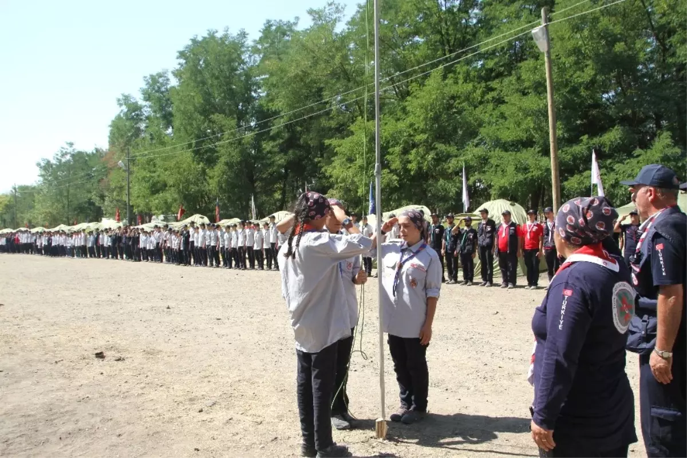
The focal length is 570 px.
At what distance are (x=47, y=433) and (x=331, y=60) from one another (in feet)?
110

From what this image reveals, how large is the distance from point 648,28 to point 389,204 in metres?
14.7

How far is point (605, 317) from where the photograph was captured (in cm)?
249

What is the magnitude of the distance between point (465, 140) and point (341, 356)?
82.1 feet

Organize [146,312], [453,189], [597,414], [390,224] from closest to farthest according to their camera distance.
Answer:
[597,414] → [390,224] → [146,312] → [453,189]

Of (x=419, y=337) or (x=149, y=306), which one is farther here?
(x=149, y=306)

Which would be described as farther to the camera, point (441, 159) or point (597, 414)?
point (441, 159)

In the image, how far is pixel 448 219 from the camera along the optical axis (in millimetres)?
17078

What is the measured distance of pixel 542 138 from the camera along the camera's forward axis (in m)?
24.2

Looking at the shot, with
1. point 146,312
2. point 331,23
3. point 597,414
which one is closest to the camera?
point 597,414

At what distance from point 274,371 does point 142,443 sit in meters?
2.22

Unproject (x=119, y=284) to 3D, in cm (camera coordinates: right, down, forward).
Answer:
(-702, 173, 1783)

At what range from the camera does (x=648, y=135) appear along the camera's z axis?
23766 mm

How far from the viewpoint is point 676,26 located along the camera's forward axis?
22.5m

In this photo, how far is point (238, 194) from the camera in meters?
44.8

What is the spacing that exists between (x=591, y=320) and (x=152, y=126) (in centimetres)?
5977

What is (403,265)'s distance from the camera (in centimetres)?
499

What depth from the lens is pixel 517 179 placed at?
23656mm

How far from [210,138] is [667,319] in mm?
45334

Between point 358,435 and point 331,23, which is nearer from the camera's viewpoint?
point 358,435

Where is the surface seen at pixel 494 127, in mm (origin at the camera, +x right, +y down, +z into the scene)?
(6895, -4631, 25953)

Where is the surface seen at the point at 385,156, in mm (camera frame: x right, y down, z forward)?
(2324, -4039, 31797)

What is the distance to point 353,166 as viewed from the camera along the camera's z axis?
105 feet
